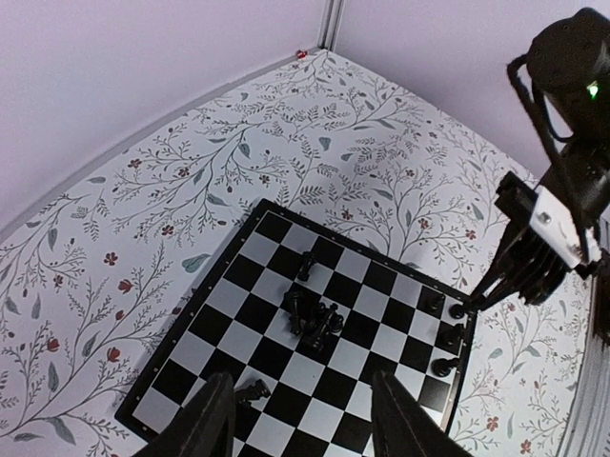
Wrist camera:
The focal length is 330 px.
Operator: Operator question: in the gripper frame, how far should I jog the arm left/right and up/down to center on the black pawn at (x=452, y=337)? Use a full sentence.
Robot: The in-plane displacement from the gripper axis to the black pawn at (x=452, y=337) amounts to 15.1 centimeters right and 14.4 centimeters down.
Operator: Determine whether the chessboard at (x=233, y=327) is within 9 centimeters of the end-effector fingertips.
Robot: No
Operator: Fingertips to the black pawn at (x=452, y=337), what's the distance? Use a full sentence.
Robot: From the fingertips, the distance to the black pawn at (x=452, y=337) comes to 25.9 centimeters.
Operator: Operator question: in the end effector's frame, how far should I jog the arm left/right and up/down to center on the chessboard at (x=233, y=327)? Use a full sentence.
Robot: The alignment correction needed for the chessboard at (x=233, y=327) in the tool frame is 6.4 centimeters left and 12.1 centimeters down.
